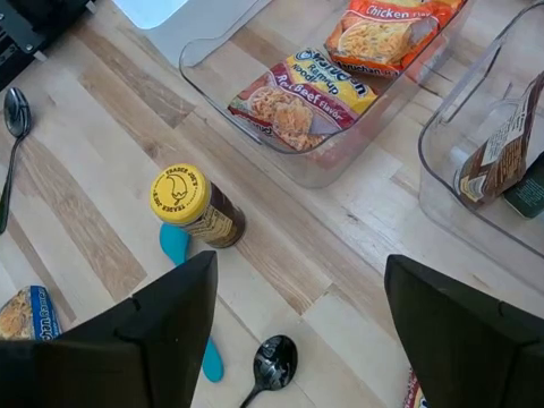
Ranking the objects by how close they appear to the image's bottom edge, closest first, does the black spoon at x=277, y=355 rank above the blue spoon at x=169, y=244? -> Yes.
Using pixel coordinates with the origin at the top-left corner, does the seasoning jar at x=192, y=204 have a larger x value than the black spoon at x=277, y=355? -> No.
To nest the black spoon at x=277, y=355 onto the seasoning jar, which horizontal direction must the black spoon at x=277, y=355 move as the camera sees it: left or right? -> Left.
If you convert top-origin pixel y to y-up coordinates using y' = height - y, which has the larger y', the black spoon at x=277, y=355 or the seasoning jar? -> The seasoning jar.
